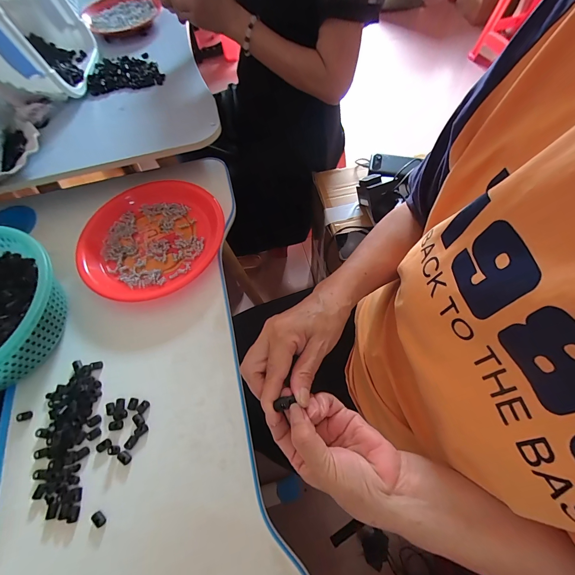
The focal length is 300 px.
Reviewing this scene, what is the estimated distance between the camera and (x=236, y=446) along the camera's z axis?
1.191 ft

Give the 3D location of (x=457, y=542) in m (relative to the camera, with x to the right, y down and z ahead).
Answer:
(0.128, 0.192, 0.225)

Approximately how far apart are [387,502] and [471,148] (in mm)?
279

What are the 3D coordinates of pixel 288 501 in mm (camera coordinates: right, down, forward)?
(2, 601, 837)

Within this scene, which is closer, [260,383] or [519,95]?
[519,95]

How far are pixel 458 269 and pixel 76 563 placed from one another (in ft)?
1.563

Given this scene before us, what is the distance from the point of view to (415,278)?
27.0cm

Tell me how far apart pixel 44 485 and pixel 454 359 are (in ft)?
1.535

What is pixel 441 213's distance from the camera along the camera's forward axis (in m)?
0.286

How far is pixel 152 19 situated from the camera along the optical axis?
801mm

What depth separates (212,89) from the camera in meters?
2.209

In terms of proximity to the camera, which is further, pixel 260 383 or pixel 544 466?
pixel 260 383

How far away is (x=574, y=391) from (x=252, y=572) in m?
0.335

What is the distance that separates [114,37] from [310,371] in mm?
989

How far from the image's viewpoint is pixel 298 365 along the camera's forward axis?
0.880 feet

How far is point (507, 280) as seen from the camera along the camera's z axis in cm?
18.7

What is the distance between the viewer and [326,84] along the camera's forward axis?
0.590m

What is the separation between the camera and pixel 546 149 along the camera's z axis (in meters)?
0.170

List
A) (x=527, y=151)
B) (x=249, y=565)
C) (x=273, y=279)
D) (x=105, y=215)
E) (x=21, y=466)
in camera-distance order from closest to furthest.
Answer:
(x=527, y=151)
(x=249, y=565)
(x=21, y=466)
(x=105, y=215)
(x=273, y=279)

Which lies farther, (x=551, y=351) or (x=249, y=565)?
(x=249, y=565)

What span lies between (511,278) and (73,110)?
789mm

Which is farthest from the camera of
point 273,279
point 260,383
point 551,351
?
point 273,279

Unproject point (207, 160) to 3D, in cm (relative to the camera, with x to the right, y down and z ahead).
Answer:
(-15.8, -25.0, 58.6)
